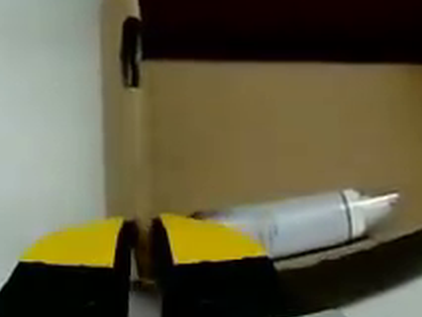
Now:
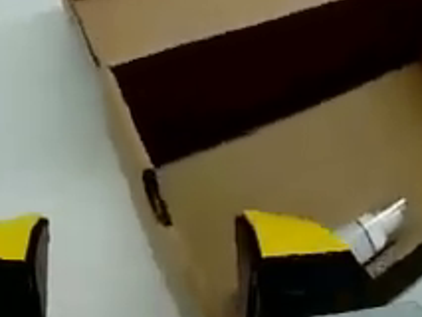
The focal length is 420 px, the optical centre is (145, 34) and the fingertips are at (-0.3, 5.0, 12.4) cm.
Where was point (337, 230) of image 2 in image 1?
[315, 199]
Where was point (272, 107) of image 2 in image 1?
[283, 44]
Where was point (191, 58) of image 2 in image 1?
out of view
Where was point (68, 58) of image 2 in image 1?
out of view
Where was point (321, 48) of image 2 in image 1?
out of view
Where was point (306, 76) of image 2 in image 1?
[328, 23]
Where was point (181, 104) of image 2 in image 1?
out of view
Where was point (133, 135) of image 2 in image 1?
out of view
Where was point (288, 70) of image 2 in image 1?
[313, 6]
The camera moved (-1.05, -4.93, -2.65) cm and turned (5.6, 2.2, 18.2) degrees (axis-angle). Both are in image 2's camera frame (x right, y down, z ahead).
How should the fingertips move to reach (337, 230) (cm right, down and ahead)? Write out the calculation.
Same point in image 1: (315, 199)
Lens distortion: too large to triangulate
Estimated depth ~ 23.5 cm
Right of the camera ~ 12.7 cm
Down from the camera ~ 13.0 cm
From the fingertips = (right, down, depth) - fingertips = (12.7, 13.0, 23.5) - (-0.3, 5.0, 12.4) = (13.0, 8.0, 11.1) cm
Would closing now pinch that exact spot? no
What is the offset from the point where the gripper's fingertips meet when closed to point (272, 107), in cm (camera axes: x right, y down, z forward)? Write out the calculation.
Same point in image 1: (283, 44)
Lens distortion: too large to triangulate
Estimated depth ~ 30.0 cm
Right of the camera ~ 9.5 cm
Down from the camera ~ 5.5 cm
From the fingertips = (right, down, depth) - fingertips = (9.5, 5.5, 30.0) - (-0.3, 5.0, 12.4) = (9.8, 0.5, 17.6) cm
Would closing now pinch that exact spot? no
